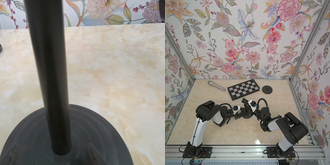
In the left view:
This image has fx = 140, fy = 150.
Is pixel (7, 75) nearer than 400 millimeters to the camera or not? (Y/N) Y
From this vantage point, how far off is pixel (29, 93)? Depth: 20 centimeters.
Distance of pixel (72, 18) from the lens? It's roughly 58 centimeters from the lens.
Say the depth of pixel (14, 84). Pixel (14, 84) sits about 22 centimeters away.
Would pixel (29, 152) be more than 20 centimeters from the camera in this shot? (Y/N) N
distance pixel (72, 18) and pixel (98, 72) Looks like 41 centimeters.
